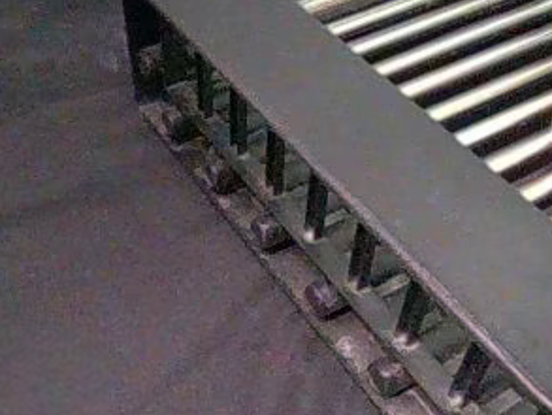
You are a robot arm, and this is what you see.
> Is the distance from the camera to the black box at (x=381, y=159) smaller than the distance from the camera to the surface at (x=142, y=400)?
yes
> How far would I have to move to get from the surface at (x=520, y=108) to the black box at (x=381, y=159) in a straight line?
150 mm
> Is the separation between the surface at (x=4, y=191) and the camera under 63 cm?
yes
